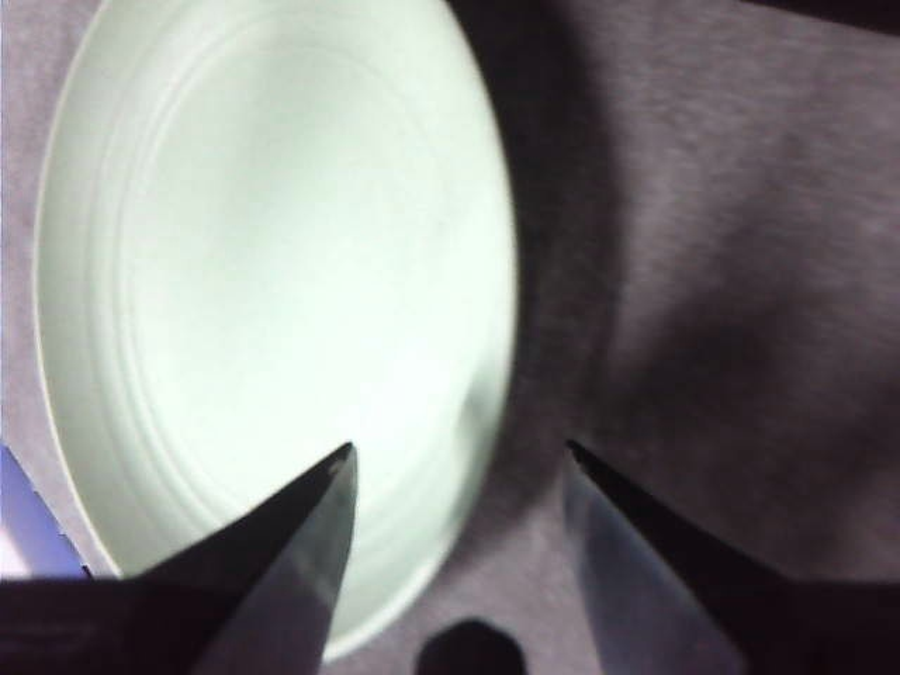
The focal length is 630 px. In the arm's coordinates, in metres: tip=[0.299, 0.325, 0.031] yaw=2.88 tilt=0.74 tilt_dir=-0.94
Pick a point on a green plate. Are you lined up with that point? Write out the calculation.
Green plate: pixel (269, 281)
Spot straight below the gripper: (480, 454)
Gap right in the image ≈ -0.082 m
Gap up in the image ≈ 0.045 m
Image right, in the arm's axes = (cos(yaw), sin(yaw)) = (cos(2.88), sin(2.88)) = (-0.966, 0.259)
Image up, in the arm's axes = (-sin(yaw), cos(yaw)) = (-0.259, -0.966)
Move = gap right × image right + gap up × image up = -0.082 × (-0.966, 0.259) + 0.045 × (-0.259, -0.966) = (0.068, -0.065) m
New position = tip + move = (0.299, 0.325) + (0.068, -0.065) = (0.367, 0.260) m
Distance to move = √(0.068² + (-0.065)²) = 0.094 m
Lined up (within 0.02 m)? 0.094 ≥ 0.02, so no
